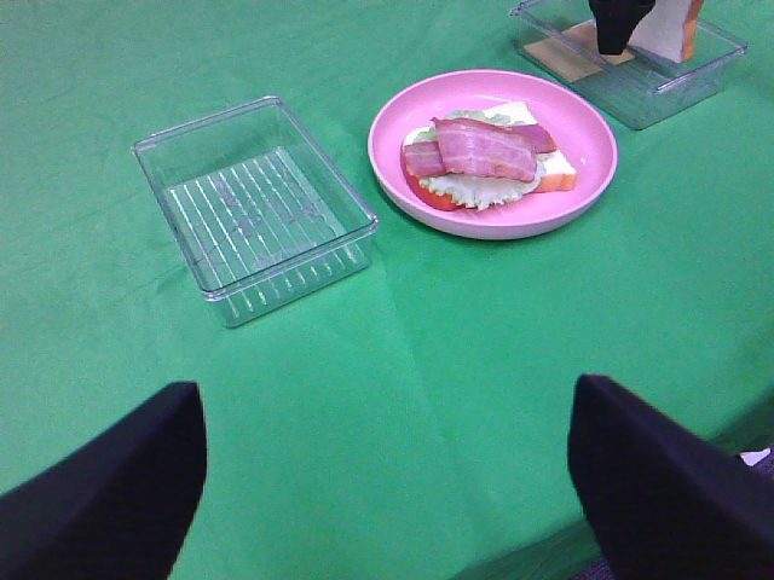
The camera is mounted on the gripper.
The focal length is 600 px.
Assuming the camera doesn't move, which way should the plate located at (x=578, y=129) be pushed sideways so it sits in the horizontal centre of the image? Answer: left
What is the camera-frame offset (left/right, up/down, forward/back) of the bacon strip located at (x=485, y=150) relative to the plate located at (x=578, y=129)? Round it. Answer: left 10 centimetres, down 3 centimetres and back 7 centimetres
